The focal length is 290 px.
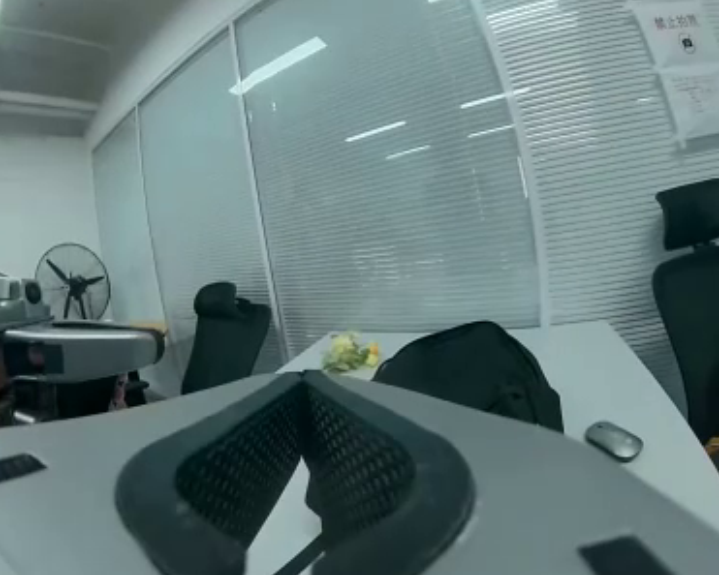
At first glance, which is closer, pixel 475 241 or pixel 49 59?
pixel 475 241

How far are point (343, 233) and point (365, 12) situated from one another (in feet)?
3.060

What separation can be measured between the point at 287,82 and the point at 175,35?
1.209 m

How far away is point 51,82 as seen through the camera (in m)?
1.376

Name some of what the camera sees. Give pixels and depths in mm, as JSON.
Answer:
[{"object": "bag", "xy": [466, 372], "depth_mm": 519}]

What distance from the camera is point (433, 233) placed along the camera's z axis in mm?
1031

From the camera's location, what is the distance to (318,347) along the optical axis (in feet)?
3.574

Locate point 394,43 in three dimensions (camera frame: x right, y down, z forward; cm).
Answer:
(17.3, -90.1, 87.8)

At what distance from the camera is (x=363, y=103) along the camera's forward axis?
0.993 meters

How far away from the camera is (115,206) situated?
197.8cm

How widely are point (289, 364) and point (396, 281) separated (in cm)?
49.2

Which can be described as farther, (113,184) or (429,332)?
(113,184)

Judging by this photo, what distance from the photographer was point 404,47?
2.859 feet

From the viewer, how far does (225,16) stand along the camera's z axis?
1.093m

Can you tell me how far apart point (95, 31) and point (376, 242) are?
10.536ft

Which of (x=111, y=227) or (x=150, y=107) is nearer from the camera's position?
(x=150, y=107)

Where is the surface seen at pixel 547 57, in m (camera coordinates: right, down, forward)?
(0.655, -0.696, 0.714)

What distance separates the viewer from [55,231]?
185.1 centimetres
